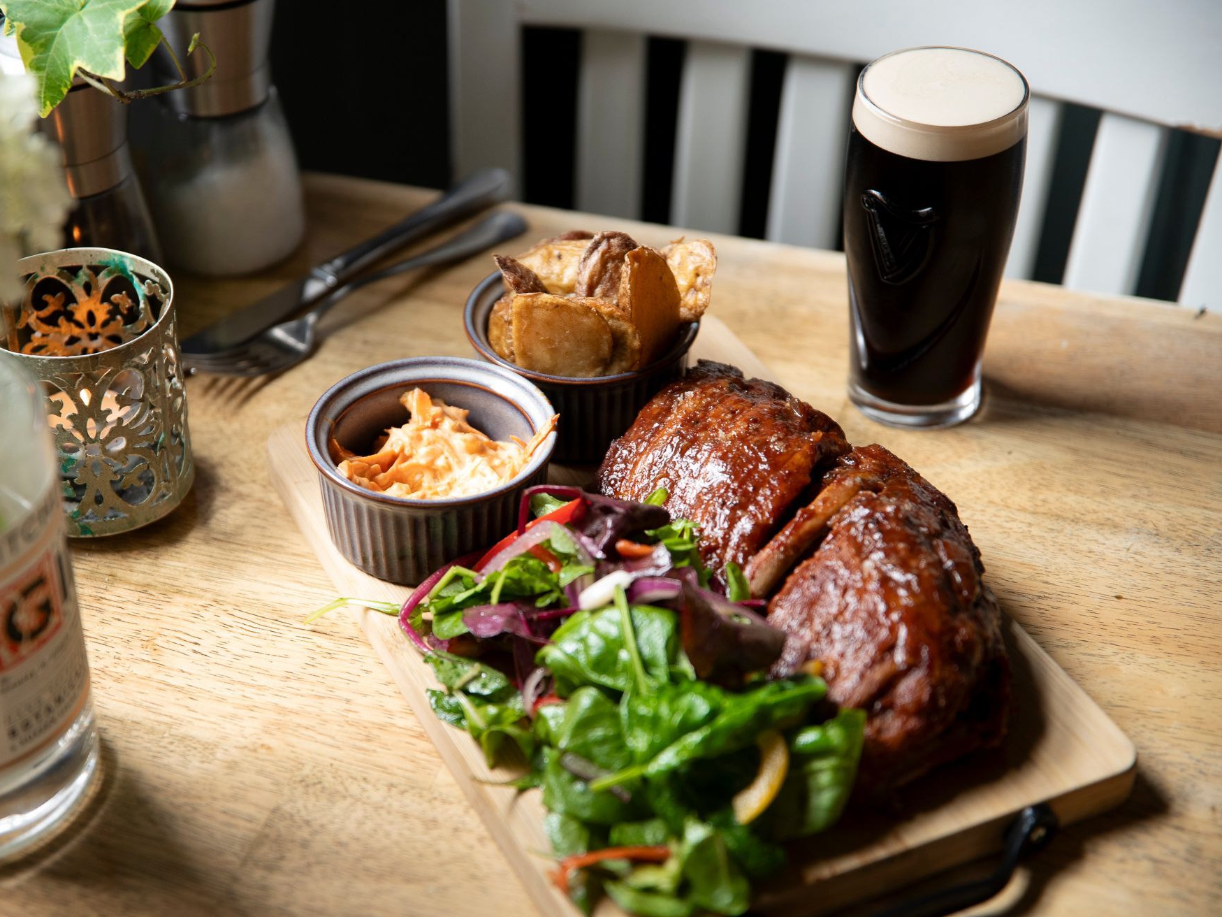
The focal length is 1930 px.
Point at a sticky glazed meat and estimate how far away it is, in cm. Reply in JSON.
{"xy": [833, 560], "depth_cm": 71.5}
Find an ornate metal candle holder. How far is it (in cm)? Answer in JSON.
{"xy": [105, 384], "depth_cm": 77.1}
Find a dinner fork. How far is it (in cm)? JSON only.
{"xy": [301, 329], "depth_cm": 95.0}
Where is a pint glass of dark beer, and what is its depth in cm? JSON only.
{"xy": [927, 227], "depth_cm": 82.1}
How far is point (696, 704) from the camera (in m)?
0.670
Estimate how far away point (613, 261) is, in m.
0.830
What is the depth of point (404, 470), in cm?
78.7
